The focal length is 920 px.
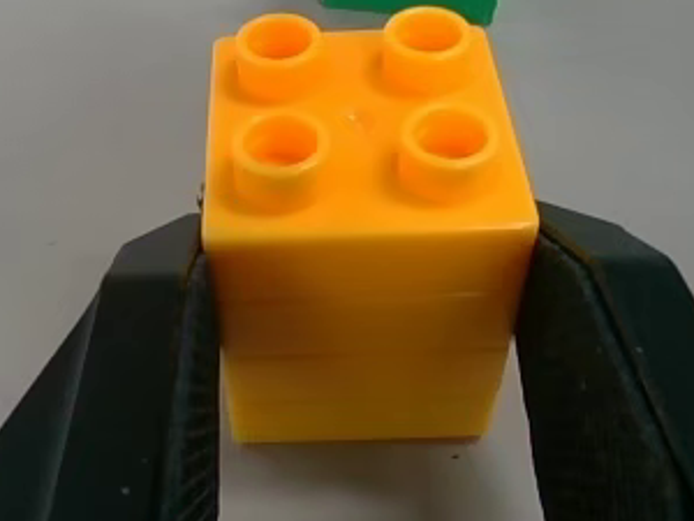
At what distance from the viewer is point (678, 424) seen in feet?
0.21

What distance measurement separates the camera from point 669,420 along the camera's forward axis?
65mm

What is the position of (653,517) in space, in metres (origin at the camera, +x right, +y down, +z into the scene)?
(0.021, 0.018, 0.065)

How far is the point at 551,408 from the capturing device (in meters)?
0.09

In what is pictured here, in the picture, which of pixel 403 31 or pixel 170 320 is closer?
pixel 170 320

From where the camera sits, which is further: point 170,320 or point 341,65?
point 341,65

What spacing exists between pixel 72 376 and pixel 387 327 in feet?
0.12

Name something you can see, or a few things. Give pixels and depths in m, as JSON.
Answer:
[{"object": "yellow-orange cube", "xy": [368, 214], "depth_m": 0.087}]

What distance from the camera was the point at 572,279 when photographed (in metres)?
0.08

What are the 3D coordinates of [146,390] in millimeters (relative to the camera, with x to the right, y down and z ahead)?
(-15, 10, 68)

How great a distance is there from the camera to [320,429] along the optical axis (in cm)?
10.4

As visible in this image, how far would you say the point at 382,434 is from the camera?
107 millimetres

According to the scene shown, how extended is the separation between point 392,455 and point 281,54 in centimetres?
4.8

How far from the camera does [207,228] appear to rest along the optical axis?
0.283ft

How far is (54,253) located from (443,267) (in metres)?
0.06

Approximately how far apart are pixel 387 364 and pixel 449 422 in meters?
0.01

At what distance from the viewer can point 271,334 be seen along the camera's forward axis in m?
0.10
